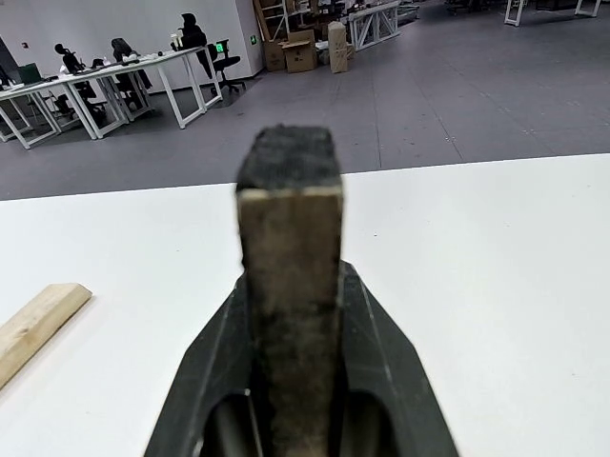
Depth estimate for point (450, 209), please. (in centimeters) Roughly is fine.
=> Around 30 centimeters.
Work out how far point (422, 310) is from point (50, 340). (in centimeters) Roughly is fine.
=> Around 31 centimeters.
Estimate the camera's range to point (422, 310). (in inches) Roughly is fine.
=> Around 8 inches.
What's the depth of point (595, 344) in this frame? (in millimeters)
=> Around 174 millimeters.
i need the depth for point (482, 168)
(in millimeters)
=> Around 343 millimeters.
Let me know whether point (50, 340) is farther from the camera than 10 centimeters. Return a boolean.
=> True
